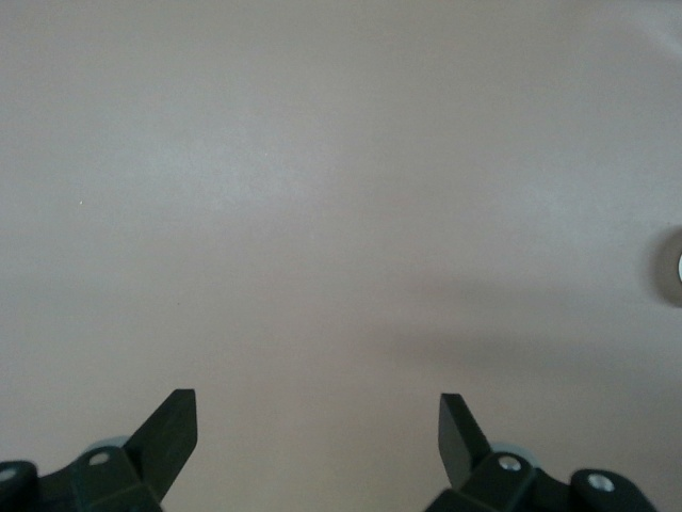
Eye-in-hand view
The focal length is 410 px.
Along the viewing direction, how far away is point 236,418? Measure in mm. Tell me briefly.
628 mm or so.
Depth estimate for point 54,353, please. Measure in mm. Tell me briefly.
628 mm or so.
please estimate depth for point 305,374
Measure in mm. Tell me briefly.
Estimated at 619 mm.
